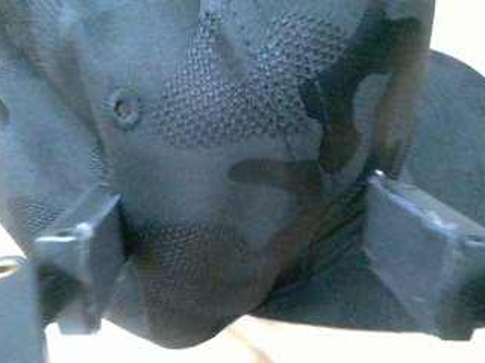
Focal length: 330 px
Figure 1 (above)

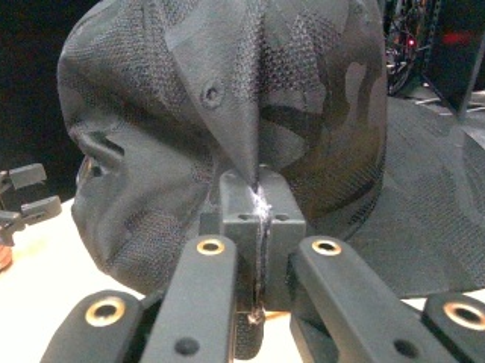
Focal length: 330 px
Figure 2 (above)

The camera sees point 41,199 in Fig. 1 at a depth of 9.1 cm.
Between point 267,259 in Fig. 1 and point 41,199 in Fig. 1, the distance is 6.6 cm.
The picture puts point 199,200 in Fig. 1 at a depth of 7.9 cm.
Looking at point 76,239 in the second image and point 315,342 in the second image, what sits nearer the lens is point 315,342 in the second image.
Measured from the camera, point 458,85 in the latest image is 157.4 cm away.
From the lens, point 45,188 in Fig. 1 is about 9.0 cm away.
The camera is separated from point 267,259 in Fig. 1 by 8.8 cm.
